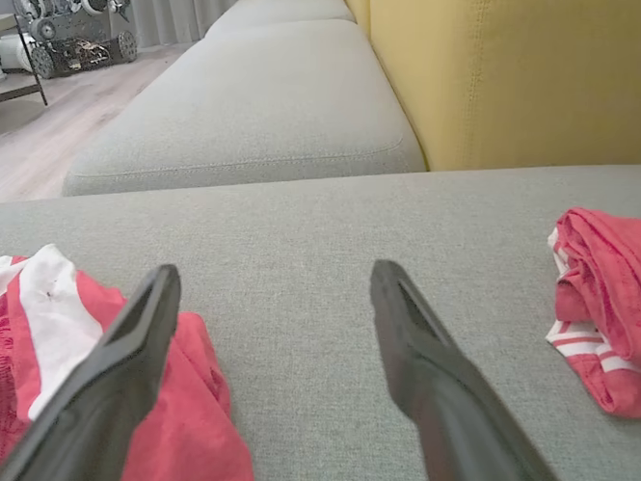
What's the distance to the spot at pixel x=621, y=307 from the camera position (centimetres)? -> 24.9
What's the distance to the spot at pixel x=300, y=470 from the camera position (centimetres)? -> 23.2
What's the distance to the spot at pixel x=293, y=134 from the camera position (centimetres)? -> 69.6
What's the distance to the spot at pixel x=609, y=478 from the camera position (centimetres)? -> 22.6
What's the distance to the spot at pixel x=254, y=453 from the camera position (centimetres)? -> 23.9
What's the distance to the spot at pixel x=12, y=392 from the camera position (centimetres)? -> 23.4
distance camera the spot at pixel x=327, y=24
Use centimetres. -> 142.5
